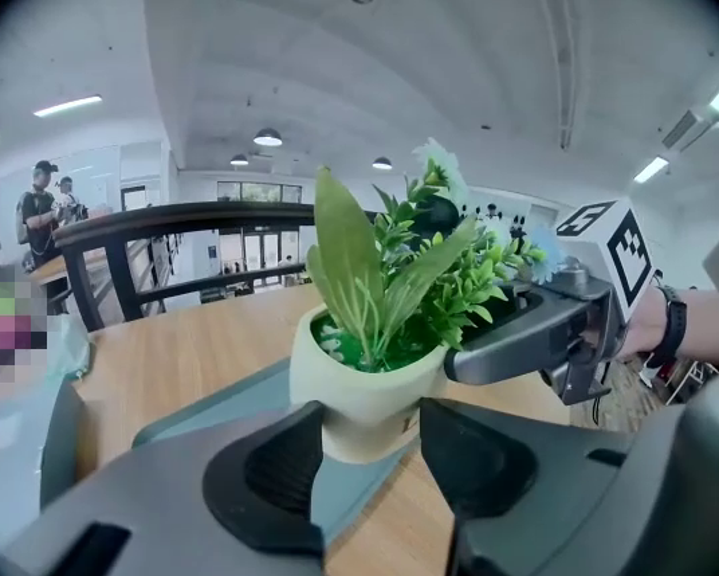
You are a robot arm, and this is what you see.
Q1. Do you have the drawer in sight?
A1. no

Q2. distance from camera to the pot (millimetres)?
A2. Depth: 84 mm.

